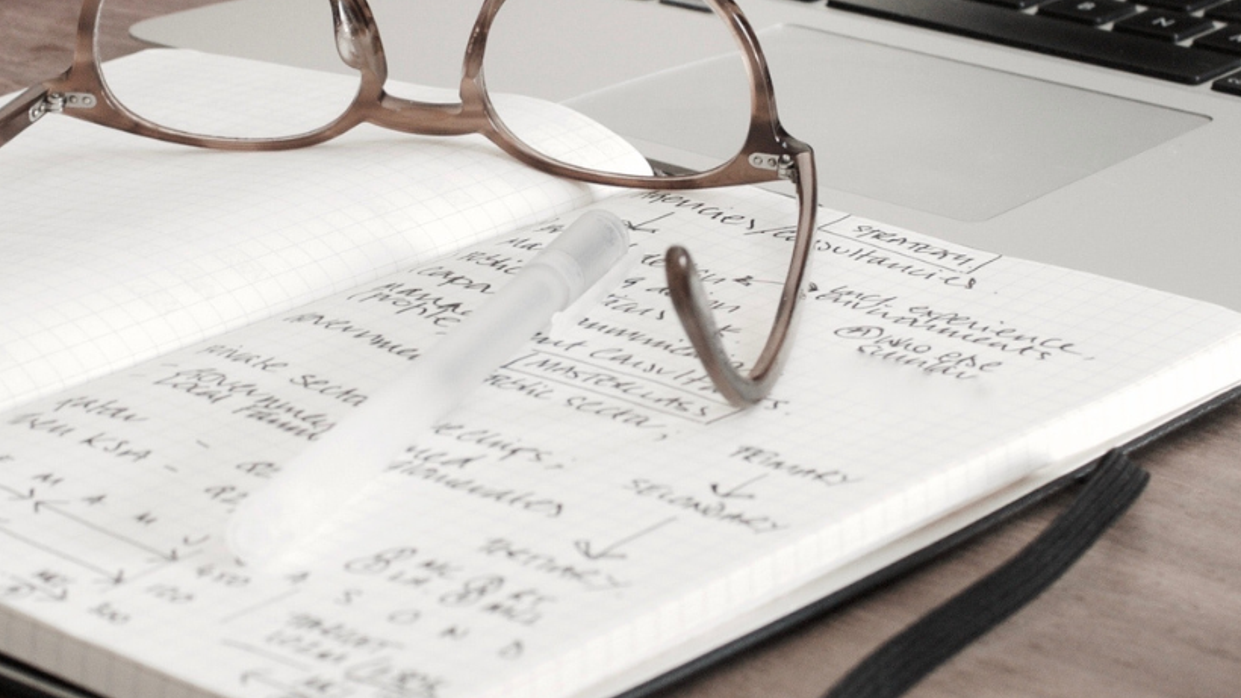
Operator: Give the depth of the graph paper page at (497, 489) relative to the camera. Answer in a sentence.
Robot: I'd say 48.0 cm.
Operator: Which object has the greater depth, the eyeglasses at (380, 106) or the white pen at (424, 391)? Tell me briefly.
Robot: The eyeglasses.
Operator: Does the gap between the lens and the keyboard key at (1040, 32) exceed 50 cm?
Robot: Yes.
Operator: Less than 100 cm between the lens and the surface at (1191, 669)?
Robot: Yes.
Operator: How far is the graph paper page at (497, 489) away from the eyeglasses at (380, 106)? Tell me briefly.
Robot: Roughly 12.7 cm.
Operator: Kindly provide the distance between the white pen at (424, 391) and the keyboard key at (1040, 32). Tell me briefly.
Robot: Just about 23.3 cm.
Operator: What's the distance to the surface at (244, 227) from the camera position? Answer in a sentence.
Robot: It's roughly 55.3 cm from the lens.
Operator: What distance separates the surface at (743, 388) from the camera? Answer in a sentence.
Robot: It's 49.9 cm away.
